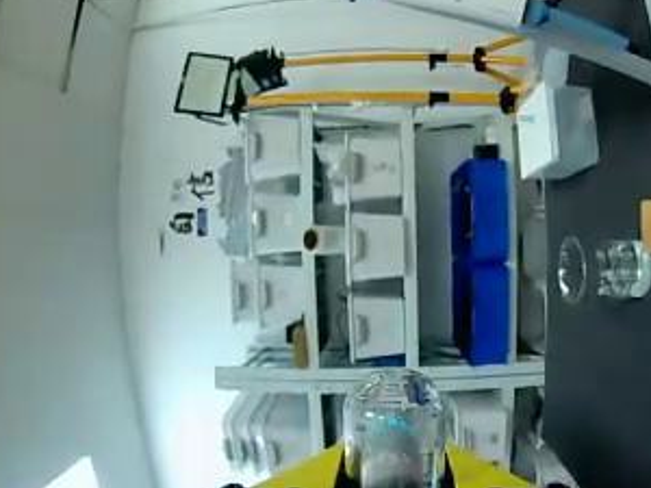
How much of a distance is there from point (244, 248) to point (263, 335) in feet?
1.577

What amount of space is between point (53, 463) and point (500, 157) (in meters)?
2.556

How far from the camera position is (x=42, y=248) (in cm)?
194.1

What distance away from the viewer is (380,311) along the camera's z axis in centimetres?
189.5

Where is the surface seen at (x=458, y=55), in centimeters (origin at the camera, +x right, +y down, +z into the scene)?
(56.3, -85.3, 185.8)

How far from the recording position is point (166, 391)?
2.597 metres

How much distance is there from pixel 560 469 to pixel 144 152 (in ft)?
9.343

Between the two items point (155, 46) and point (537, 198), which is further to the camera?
point (155, 46)

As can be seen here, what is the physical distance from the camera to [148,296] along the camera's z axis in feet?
8.524

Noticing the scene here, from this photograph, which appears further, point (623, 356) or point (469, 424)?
point (469, 424)

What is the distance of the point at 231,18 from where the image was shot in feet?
8.223

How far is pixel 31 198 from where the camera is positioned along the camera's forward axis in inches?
73.08

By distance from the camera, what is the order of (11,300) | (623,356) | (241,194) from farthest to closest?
(241,194), (11,300), (623,356)

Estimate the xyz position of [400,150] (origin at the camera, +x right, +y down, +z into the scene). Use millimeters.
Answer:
(301, -388, 1849)

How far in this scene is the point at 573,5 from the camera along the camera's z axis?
0.488 m

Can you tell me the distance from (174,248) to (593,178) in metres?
2.400

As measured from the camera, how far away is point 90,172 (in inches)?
91.67

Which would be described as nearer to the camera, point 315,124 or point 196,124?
point 315,124

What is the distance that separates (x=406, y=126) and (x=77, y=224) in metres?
1.759

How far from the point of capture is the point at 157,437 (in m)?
2.620

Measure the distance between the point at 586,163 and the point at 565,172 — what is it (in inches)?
2.17

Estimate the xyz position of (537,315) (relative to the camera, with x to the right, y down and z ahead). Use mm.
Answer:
(987, 329, 1967)

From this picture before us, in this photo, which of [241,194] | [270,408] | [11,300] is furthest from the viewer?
[241,194]
